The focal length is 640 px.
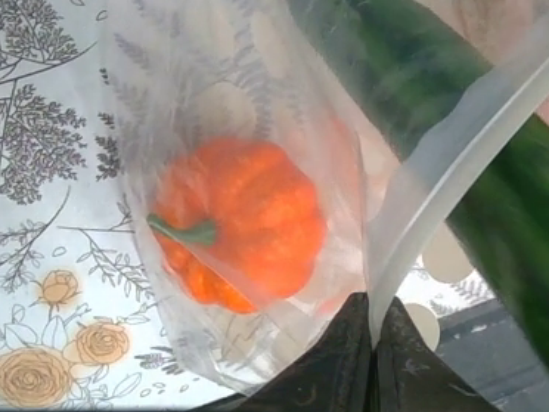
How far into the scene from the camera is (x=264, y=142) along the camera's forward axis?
0.307 m

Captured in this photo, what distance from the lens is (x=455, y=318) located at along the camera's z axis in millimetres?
392

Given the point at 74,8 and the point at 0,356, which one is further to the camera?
the point at 0,356

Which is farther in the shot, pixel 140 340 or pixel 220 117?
pixel 140 340

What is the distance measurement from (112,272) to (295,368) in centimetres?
27.0

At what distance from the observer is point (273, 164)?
303 mm

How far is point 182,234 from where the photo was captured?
0.320 metres

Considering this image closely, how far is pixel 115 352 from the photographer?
0.368m

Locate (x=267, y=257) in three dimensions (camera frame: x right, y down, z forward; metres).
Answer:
(-0.002, 0.025, 0.305)

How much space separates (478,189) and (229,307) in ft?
0.748

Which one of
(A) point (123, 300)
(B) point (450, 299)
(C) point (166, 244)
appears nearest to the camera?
(C) point (166, 244)

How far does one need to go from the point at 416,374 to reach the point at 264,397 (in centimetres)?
2.3

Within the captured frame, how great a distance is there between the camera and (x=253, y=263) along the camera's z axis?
12.03 inches

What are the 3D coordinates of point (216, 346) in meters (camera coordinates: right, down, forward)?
(-0.032, 0.080, 0.372)

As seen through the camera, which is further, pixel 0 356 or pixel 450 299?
pixel 450 299

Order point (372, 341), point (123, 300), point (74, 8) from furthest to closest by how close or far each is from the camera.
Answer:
1. point (123, 300)
2. point (74, 8)
3. point (372, 341)

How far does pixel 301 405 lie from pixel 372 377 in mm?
19

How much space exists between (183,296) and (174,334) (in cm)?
2.8

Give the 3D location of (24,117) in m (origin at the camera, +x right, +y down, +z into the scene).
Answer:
(-0.115, -0.041, 0.321)

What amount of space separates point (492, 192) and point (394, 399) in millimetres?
54

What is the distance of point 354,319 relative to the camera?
0.121 meters

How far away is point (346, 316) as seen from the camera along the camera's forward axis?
12.3cm

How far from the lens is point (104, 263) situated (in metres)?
0.350
